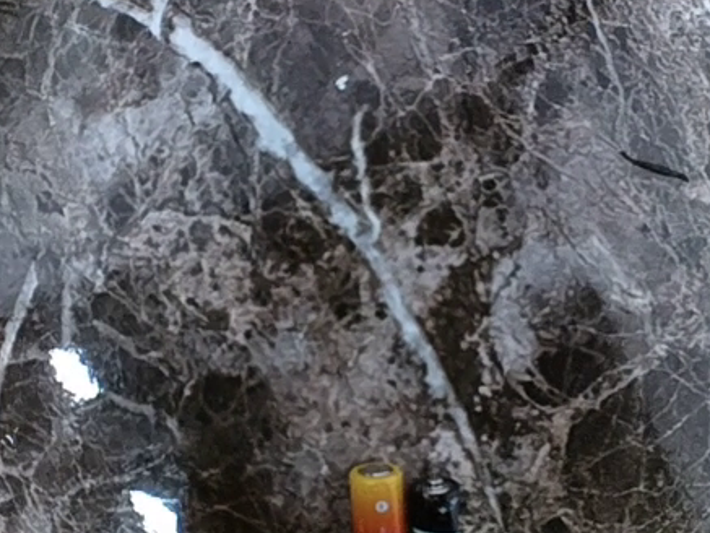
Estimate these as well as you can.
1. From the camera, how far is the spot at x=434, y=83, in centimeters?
11.2 cm
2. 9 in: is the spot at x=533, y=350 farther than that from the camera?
no
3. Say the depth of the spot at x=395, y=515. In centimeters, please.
9.9 cm
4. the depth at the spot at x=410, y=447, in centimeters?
10.8 cm
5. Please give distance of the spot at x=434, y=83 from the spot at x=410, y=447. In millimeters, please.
75 mm
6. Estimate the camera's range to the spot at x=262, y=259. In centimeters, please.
10.7 cm
